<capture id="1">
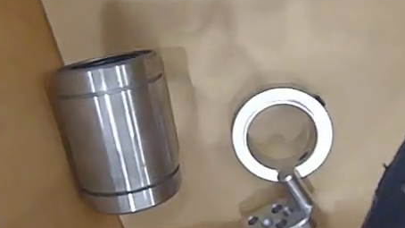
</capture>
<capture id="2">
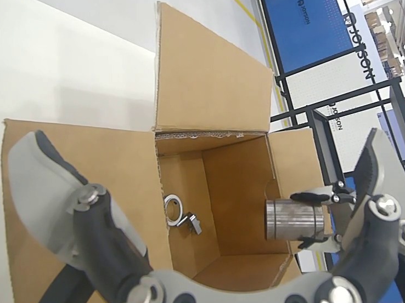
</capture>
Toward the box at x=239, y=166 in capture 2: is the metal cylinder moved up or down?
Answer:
up
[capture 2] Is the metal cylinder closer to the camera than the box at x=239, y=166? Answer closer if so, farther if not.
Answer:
closer
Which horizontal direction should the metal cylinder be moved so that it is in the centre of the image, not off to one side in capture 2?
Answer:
left
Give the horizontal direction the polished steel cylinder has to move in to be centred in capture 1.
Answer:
right
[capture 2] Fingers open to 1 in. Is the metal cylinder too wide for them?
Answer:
yep
